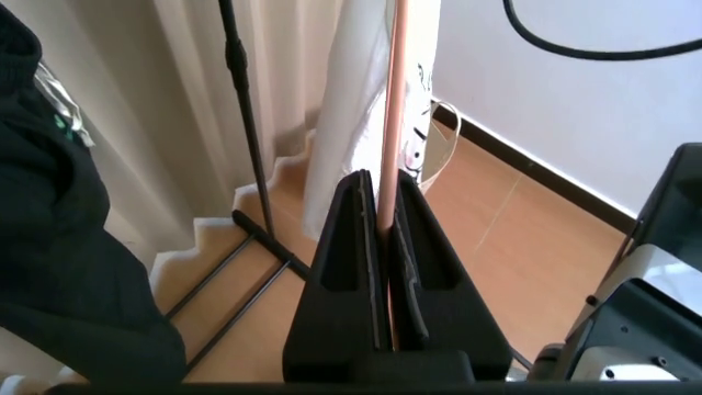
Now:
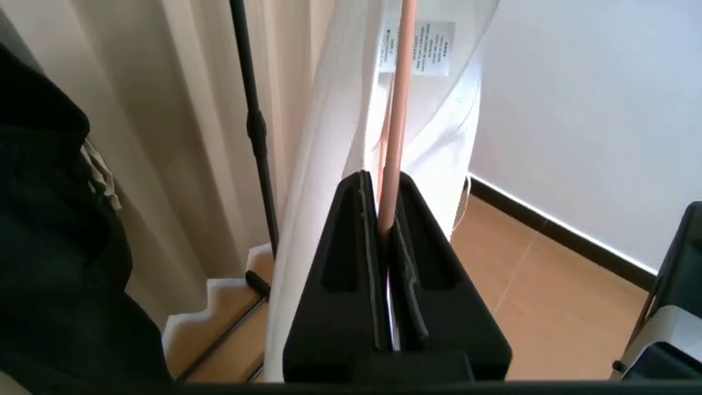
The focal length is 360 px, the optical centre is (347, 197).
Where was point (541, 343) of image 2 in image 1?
[517, 279]
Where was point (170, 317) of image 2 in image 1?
[158, 255]
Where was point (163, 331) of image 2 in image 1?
[151, 268]
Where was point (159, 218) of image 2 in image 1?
[138, 156]
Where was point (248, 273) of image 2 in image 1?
[235, 212]
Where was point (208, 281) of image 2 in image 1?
[195, 220]
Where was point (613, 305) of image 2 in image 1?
[588, 244]
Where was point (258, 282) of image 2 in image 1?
[245, 221]
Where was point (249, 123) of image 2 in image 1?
[228, 52]
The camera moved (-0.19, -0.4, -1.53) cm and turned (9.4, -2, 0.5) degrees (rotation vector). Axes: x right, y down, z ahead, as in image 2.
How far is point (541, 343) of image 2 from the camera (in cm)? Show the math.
In image 1: (517, 279)
Lens distortion: small
Without the rotation = (517, 279) rotated by (-9.4, 2, -0.5) degrees = (543, 345)
Disparity in x = 543 - 541 = 2 px, too small to triangulate
Depth by eye ≈ 121.1 cm
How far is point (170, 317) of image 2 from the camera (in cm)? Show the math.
In image 1: (158, 255)
Lens distortion: small
Without the rotation = (158, 255) rotated by (-9.4, 2, -0.5) degrees = (167, 318)
Disparity in x = 167 - 170 = -3 px, too small to triangulate
Depth by eye ≈ 113.1 cm
